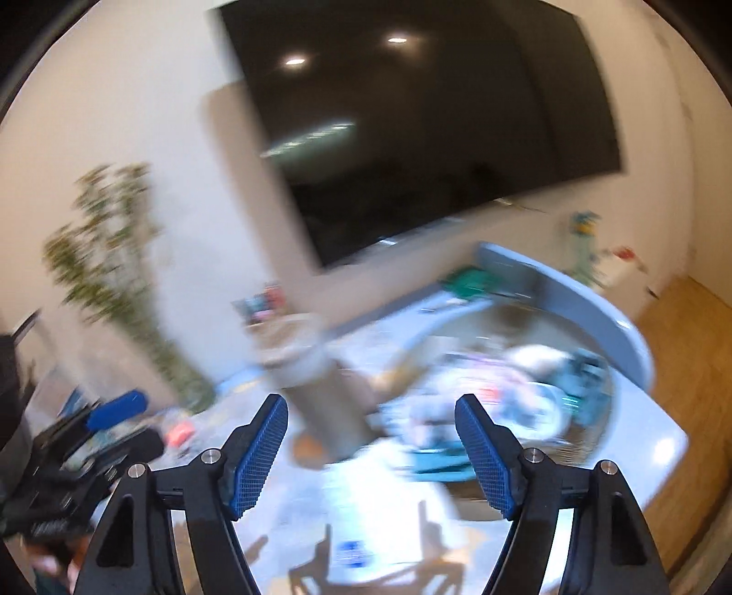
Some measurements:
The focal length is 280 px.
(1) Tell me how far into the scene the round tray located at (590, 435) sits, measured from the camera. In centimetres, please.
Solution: 20.4
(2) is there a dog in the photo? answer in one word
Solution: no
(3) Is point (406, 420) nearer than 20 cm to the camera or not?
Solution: No
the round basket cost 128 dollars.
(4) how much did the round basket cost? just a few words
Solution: 128 dollars
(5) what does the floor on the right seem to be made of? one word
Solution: wood
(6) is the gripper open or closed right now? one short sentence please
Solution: the gripper is open.
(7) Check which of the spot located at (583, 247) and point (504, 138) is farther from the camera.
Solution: spot located at (583, 247)
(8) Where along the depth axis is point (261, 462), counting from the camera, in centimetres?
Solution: 8.3
